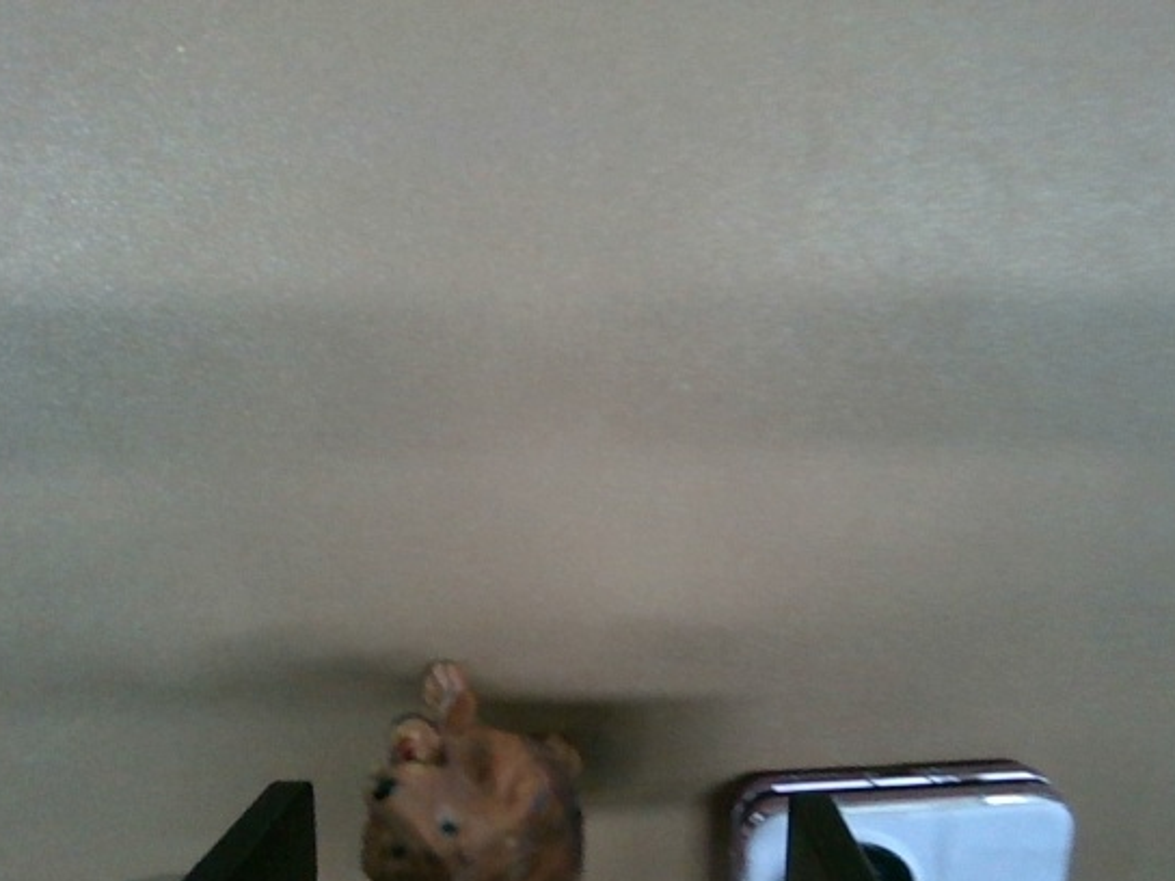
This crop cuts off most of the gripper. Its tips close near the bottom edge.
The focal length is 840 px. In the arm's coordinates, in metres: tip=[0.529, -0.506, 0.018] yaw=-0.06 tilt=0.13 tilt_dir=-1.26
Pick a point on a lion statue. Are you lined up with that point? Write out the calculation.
Lion statue: at (474, 849)
Going straight down, the gripper lands at: (552, 843)
Error right in the image ~ -0.014 m
Error up in the image ~ 0.009 m
Image right, in the arm's axes = (cos(yaw), sin(yaw)) = (cos(-0.06), sin(-0.06)) = (0.998, -0.060)
Image up, in the arm's axes = (-sin(yaw), cos(yaw)) = (0.060, 0.998)
Move = error right * image right + error up * image up = -0.014 * (0.998, -0.060) + 0.009 * (0.060, 0.998) = (-0.013, 0.010) m
Goal = tip + move = (0.529, -0.506) + (-0.013, 0.010) = (0.516, -0.496) m
Distance to move = sqrt((-0.013)**2 + 0.010**2) = 0.016 m
Lined up (within 0.02 m)? 0.016 < 0.02, so yes
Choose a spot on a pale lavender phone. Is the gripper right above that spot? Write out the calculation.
Pale lavender phone: at (923, 830)
Going straight down, the gripper lands at: (552, 843)
Error right in the image ~ 0.077 m
Error up in the image ~ -0.005 m
Image right, in the arm's axes = (cos(yaw), sin(yaw)) = (cos(-0.06), sin(-0.06)) = (0.998, -0.060)
Image up, in the arm's axes = (-sin(yaw), cos(yaw)) = (0.060, 0.998)
Move = error right * image right + error up * image up = 0.077 * (0.998, -0.060) + (-0.005) * (0.060, 0.998) = (0.077, -0.010) m
Goal = tip + move = (0.529, -0.506) + (0.077, -0.010) = (0.606, -0.516) m
Distance to move = sqrt(0.077**2 + (-0.010)**2) = 0.078 m
Lined up (within 0.02 m)? 0.078 >= 0.02, so no
